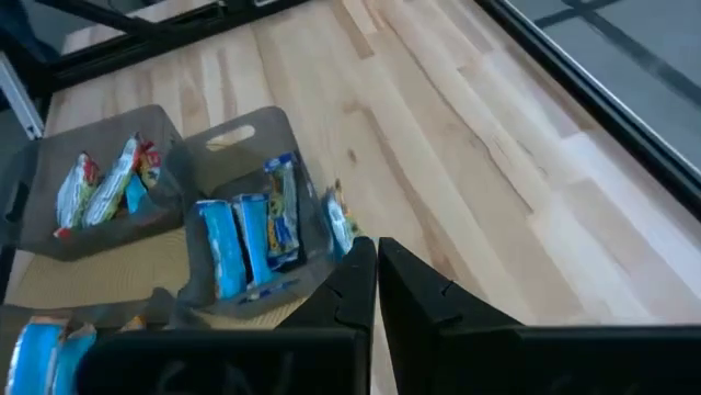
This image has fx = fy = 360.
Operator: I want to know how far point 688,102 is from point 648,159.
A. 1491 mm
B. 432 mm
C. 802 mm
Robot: A. 1491 mm
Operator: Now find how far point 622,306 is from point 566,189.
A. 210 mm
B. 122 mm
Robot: B. 122 mm
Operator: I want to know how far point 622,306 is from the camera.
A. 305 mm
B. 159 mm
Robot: A. 305 mm
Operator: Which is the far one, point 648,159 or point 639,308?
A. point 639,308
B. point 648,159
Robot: B. point 648,159
